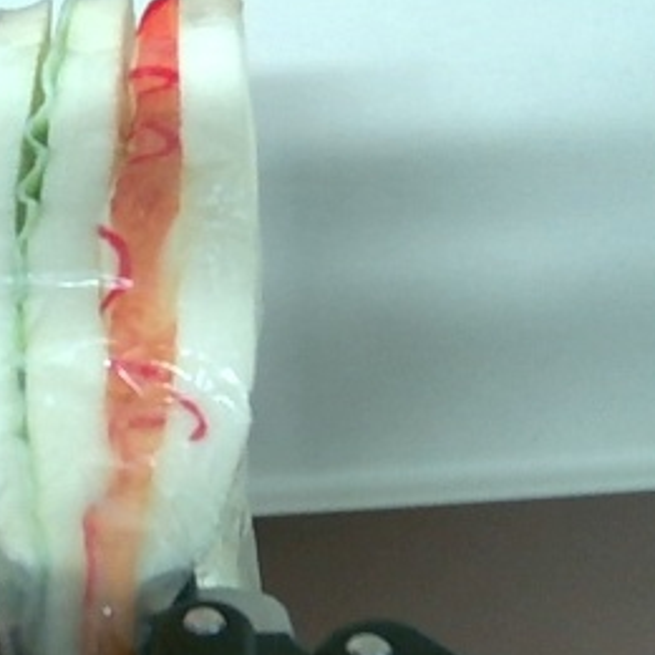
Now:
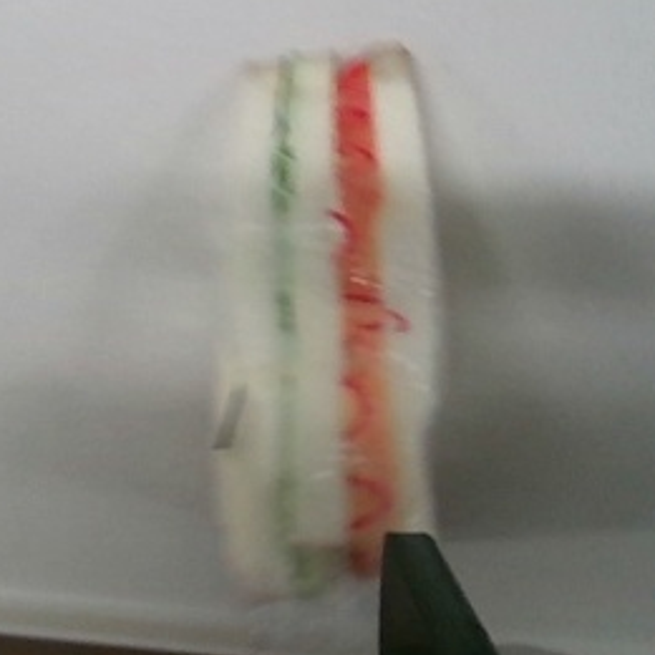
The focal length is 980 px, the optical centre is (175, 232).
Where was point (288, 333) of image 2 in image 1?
moved
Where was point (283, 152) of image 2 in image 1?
moved
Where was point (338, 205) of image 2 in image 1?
moved
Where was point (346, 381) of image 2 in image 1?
moved
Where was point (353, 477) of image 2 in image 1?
moved
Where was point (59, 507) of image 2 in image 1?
hidden
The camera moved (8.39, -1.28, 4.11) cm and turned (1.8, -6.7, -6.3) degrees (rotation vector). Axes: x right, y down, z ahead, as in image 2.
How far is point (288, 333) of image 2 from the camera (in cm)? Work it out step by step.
Match in image 1: it moved, so can't triangulate
Estimated depth ~ 23.8 cm
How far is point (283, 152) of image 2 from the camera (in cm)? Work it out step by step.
Match in image 1: it moved, so can't triangulate
Estimated depth ~ 25.9 cm
